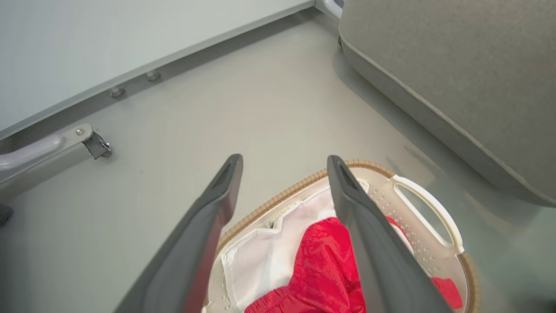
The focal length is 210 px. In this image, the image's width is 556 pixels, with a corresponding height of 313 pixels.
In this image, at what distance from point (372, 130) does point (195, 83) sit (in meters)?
0.49

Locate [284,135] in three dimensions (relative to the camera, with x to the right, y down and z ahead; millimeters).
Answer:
(16, -33, 509)

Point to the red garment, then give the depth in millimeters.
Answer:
(321, 265), 272 millimeters

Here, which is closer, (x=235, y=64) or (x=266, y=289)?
(x=266, y=289)

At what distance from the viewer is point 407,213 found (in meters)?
0.30

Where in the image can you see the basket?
(428, 208)

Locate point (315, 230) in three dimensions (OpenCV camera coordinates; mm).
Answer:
(58, 125, 324)

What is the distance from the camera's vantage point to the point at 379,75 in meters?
0.46

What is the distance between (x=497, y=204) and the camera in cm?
41.7

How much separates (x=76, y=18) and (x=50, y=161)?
1.104 feet

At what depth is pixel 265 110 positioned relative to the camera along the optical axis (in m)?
0.54

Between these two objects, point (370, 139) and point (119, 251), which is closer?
point (119, 251)

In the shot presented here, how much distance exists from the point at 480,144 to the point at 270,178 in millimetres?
385

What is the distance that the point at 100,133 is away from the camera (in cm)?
52.5

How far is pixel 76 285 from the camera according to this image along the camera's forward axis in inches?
14.48

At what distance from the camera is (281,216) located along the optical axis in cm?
31.0

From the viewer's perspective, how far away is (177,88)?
0.59m

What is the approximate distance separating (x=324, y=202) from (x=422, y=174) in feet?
0.87

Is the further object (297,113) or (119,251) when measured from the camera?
(297,113)
